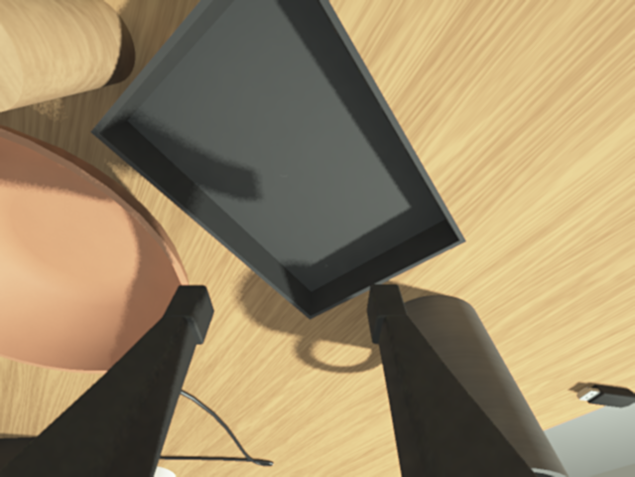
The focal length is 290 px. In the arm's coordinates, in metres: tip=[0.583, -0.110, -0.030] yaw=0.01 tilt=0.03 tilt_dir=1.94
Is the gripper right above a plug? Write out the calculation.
Plug: pixel (607, 396)
Spot straight below the gripper: (298, 220)
Error right in the image ≈ 0.243 m
Error up in the image ≈ -0.162 m
Image right, in the arm's axes = (cos(yaw), sin(yaw)) = (cos(0.01), sin(0.01)) = (1.000, 0.010)
Image up, in the arm's axes = (-sin(yaw), cos(yaw)) = (-0.010, 1.000)
Move = error right × image right + error up × image up = 0.243 × (1.000, 0.010) + (-0.162) × (-0.010, 1.000) = (0.245, -0.160) m
New position = tip + move = (0.583, -0.110) + (0.245, -0.160) = (0.828, -0.270) m
Distance to move = √(0.245² + (-0.160)²) = 0.293 m
Lined up (within 0.02 m)? 0.293 ≥ 0.02, so no
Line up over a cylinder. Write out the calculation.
Cylinder: pixel (60, 50)
Spot straight below the gripper: (298, 220)
Error right in the image ≈ -0.059 m
Error up in the image ≈ 0.075 m
Image right, in the arm's axes = (cos(yaw), sin(yaw)) = (cos(0.01), sin(0.01)) = (1.000, 0.010)
Image up, in the arm's axes = (-sin(yaw), cos(yaw)) = (-0.010, 1.000)
Move = error right × image right + error up × image up = -0.059 × (1.000, 0.010) + 0.075 × (-0.010, 1.000) = (-0.060, 0.074) m
New position = tip + move = (0.583, -0.110) + (-0.060, 0.074) = (0.523, -0.036) m
Distance to move = √((-0.060)² + 0.074²) = 0.095 m
Lined up before moving (within 0.02 m)? 0.095 ≥ 0.02, so no
